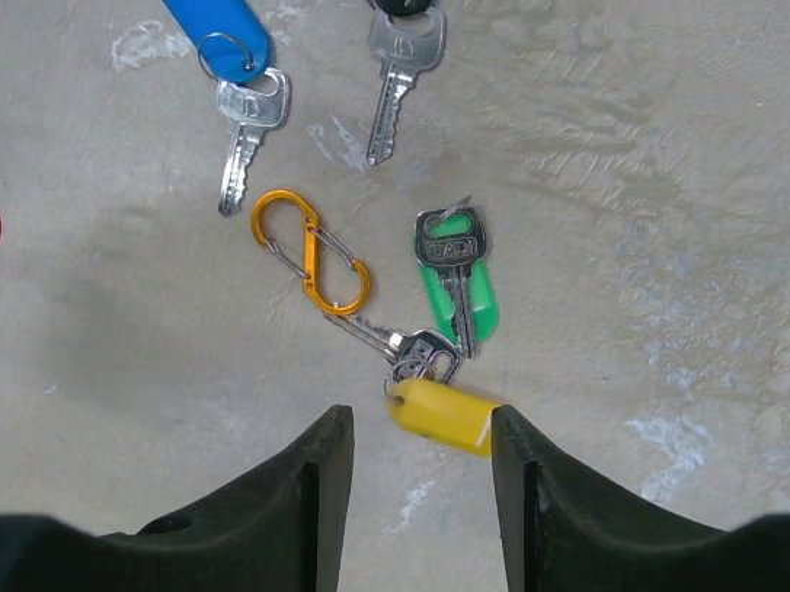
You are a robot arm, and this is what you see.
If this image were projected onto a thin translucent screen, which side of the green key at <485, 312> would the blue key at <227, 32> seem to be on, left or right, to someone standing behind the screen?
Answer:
Right.
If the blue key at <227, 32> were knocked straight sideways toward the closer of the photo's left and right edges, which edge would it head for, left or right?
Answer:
Left.
